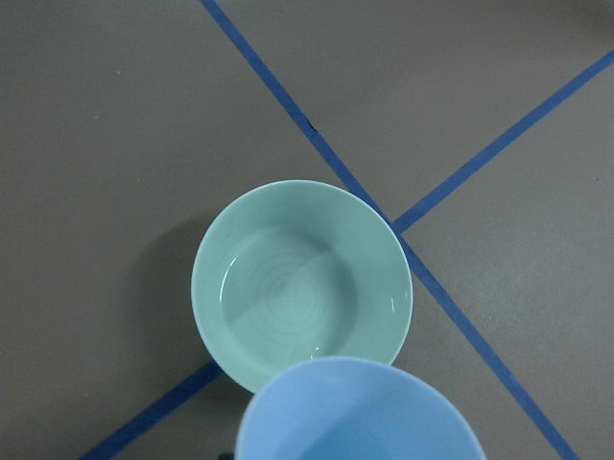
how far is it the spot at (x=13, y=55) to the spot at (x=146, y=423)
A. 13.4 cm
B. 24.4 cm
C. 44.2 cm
B.
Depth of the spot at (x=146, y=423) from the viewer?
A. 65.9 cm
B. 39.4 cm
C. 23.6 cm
C.
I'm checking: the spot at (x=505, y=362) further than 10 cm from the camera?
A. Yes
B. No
A.
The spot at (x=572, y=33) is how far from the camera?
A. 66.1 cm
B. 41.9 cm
B.
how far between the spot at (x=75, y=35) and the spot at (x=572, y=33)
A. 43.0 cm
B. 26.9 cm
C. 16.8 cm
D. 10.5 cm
A.
